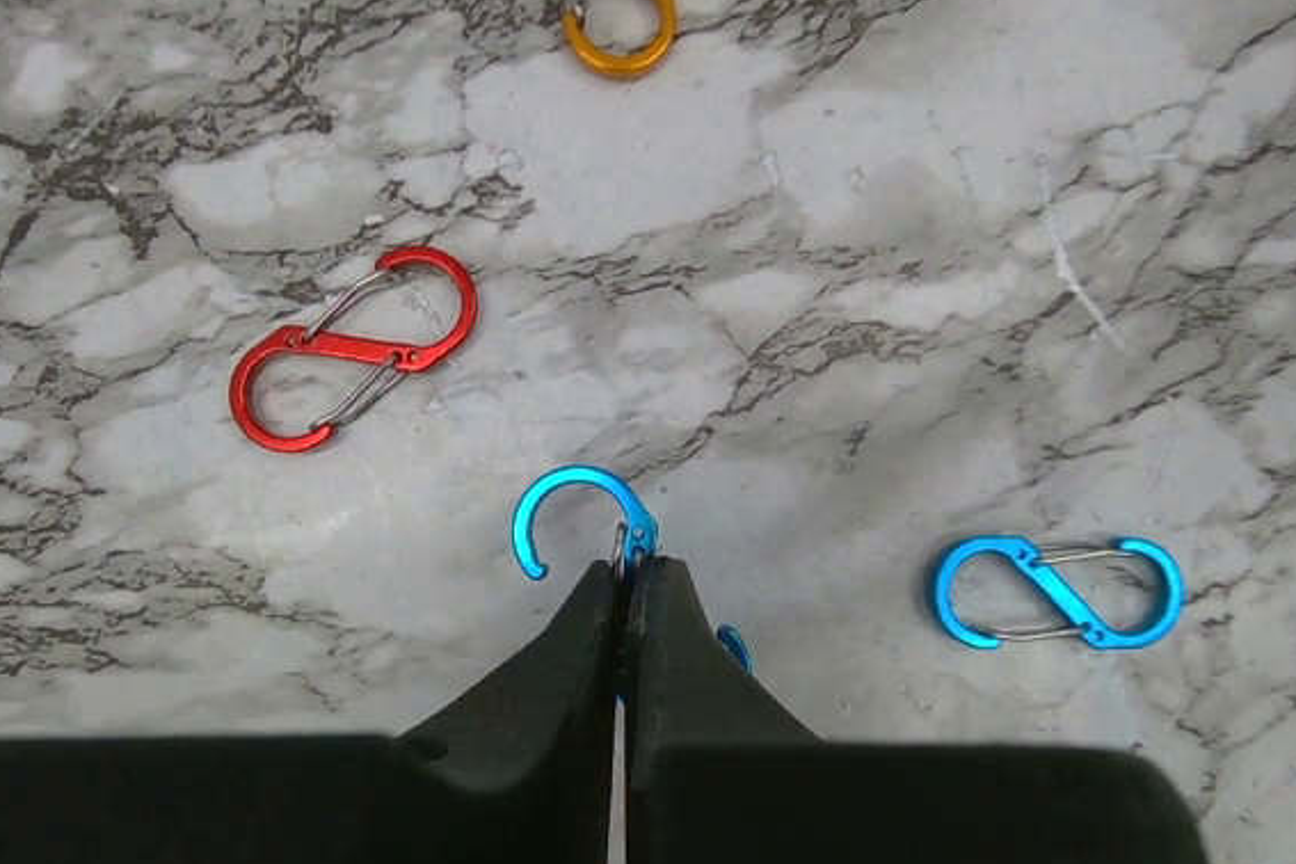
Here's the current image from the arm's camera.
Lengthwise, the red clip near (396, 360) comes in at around 2.0 inches.
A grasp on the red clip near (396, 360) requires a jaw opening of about 0.8 inches.
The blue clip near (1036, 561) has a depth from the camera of 6.9 inches.
